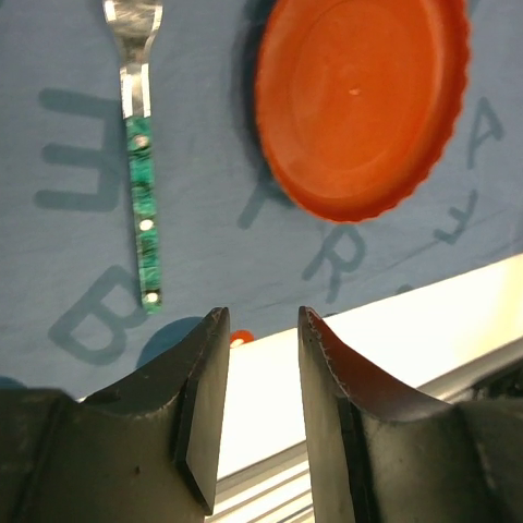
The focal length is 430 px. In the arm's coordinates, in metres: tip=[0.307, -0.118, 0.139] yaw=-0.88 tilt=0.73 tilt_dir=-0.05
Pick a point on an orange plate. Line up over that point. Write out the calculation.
Orange plate: at (361, 78)
Going straight down, the gripper lands at: (157, 235)
Offset right in the image ≈ 0.145 m
Offset up in the image ≈ 0.085 m
Image right, in the arm's axes = (cos(yaw), sin(yaw)) = (cos(-0.88), sin(-0.88)) = (0.637, -0.771)
Image up, in the arm's axes = (-sin(yaw), cos(yaw)) = (0.771, 0.637)
Move = offset right · image right + offset up · image up = 0.145 · (0.637, -0.771) + 0.085 · (0.771, 0.637) = (0.158, -0.058) m
Target = tip + move = (0.307, -0.118) + (0.158, -0.058) = (0.465, -0.176) m
Length of the move = √(0.158² + (-0.058)²) = 0.168 m
Lined up to begin with (within 0.02 m)? 0.168 ≥ 0.02, so no
